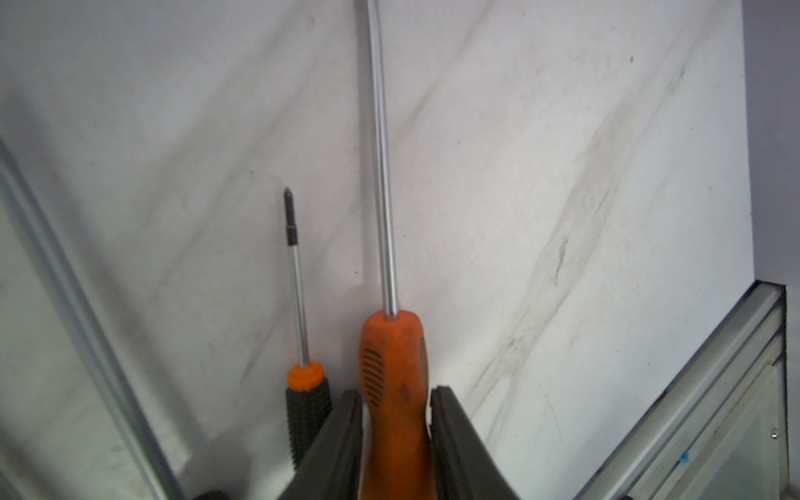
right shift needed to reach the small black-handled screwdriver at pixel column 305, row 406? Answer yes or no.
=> no
